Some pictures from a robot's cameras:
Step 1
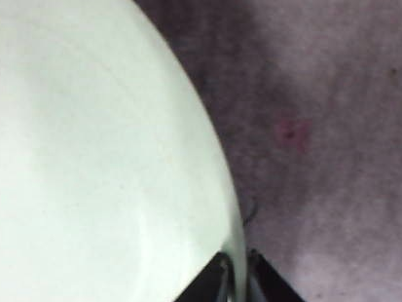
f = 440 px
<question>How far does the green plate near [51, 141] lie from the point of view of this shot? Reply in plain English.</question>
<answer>The green plate near [51, 141] has a depth from the camera of 6.1 inches.</answer>
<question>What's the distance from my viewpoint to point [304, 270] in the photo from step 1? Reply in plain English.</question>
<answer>The z-distance from the camera to point [304, 270] in the photo from step 1 is 5.4 inches.</answer>
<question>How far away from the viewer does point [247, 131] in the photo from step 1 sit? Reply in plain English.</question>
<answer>The camera is separated from point [247, 131] in the photo from step 1 by 5.3 inches.</answer>
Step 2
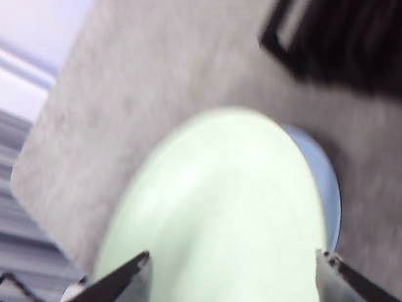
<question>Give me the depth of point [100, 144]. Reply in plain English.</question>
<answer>Along the camera's viewing axis, point [100, 144] is 28.9 inches out.</answer>
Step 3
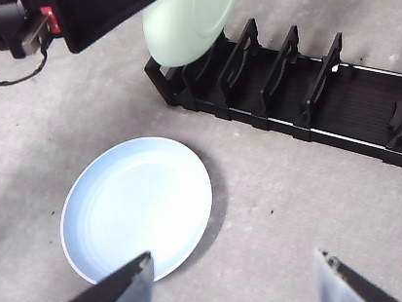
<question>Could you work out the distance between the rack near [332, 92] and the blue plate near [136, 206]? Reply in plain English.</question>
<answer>The rack near [332, 92] and the blue plate near [136, 206] sit about 11.5 inches from each other.</answer>
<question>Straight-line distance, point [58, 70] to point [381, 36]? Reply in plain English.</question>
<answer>The actual distance between point [58, 70] and point [381, 36] is close to 19.6 inches.</answer>
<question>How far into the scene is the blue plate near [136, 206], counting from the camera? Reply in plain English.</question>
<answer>Seen from the camera, the blue plate near [136, 206] lies at a depth of 22.6 inches.</answer>
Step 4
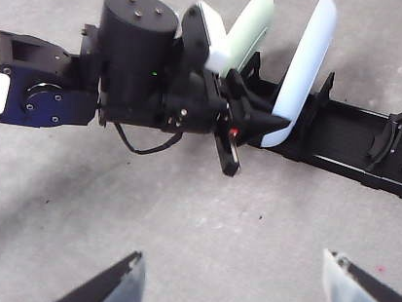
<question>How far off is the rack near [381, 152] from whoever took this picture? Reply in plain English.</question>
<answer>The distance between the lens and the rack near [381, 152] is 22.2 inches.</answer>
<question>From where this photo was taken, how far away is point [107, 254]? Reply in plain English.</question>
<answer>Point [107, 254] appears at a camera distance of 22.2 inches.</answer>
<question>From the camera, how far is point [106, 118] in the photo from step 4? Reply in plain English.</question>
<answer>Point [106, 118] in the photo from step 4 sits 16.8 inches from the camera.</answer>
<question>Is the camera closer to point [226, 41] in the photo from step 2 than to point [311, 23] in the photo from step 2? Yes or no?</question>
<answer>No.</answer>
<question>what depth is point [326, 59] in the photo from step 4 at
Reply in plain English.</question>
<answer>Point [326, 59] in the photo from step 4 appears at a camera distance of 28.2 inches.</answer>
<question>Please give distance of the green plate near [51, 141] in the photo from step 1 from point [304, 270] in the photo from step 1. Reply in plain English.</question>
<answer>The real-world distance between the green plate near [51, 141] in the photo from step 1 and point [304, 270] in the photo from step 1 is approximately 3.8 inches.</answer>
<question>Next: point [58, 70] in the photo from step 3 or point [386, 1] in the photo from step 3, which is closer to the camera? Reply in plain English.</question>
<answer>Out of point [58, 70] in the photo from step 3 and point [386, 1] in the photo from step 3, closest to the camera is point [386, 1] in the photo from step 3.</answer>
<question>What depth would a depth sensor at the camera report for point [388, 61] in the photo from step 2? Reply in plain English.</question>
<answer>The camera sees point [388, 61] in the photo from step 2 at a depth of 16.4 inches.</answer>
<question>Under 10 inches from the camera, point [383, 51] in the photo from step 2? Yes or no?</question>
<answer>No.</answer>
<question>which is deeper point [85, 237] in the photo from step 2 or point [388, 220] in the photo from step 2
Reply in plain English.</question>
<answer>Checking point [85, 237] in the photo from step 2 against point [388, 220] in the photo from step 2, the farther from the camera turns out to be point [85, 237] in the photo from step 2.</answer>
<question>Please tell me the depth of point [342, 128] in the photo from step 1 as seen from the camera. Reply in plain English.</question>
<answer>Measured from the camera, point [342, 128] in the photo from step 1 is 4.8 inches away.</answer>
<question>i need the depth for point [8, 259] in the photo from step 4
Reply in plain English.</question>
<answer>The z-distance from the camera to point [8, 259] in the photo from step 4 is 23.0 inches.</answer>
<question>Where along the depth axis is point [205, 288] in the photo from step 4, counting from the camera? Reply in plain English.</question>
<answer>Point [205, 288] in the photo from step 4 lies at roughly 20.3 inches from the camera.</answer>
